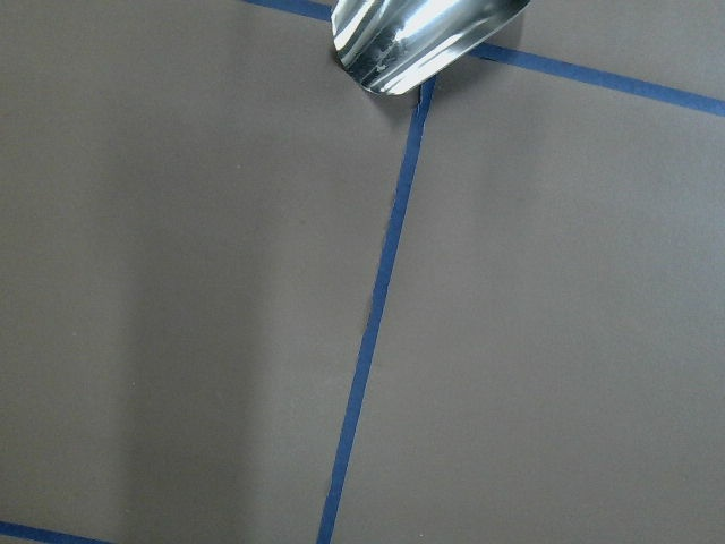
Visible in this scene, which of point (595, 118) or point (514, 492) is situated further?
point (514, 492)

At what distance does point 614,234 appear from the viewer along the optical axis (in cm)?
36.8

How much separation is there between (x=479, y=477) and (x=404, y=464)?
5.6cm

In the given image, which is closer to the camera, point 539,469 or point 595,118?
point 595,118

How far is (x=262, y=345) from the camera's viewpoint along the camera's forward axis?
36.8 centimetres

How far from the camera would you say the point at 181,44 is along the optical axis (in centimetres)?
34.5

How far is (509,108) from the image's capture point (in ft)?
1.17

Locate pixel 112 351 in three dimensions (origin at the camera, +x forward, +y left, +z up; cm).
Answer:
(36.5, 17.5, -5.7)

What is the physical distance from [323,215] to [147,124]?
0.13 metres

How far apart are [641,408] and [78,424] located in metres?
0.41

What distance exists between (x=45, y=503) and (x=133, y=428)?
85mm

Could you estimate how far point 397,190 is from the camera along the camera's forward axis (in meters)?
0.36

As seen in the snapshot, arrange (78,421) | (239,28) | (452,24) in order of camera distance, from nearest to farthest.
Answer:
(452,24) < (239,28) < (78,421)

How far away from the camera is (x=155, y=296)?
36.2 centimetres

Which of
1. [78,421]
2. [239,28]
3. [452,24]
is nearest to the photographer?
[452,24]

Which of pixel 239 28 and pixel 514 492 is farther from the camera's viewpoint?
pixel 514 492

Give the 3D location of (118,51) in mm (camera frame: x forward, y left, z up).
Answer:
(344, 162, 144)

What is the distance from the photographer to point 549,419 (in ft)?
1.25

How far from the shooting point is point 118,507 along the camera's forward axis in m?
0.38

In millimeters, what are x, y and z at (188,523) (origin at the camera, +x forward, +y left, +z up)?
(379, 127, -183)

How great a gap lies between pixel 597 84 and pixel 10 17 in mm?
392

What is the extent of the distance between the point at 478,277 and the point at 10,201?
0.32 metres

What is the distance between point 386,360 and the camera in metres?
0.37
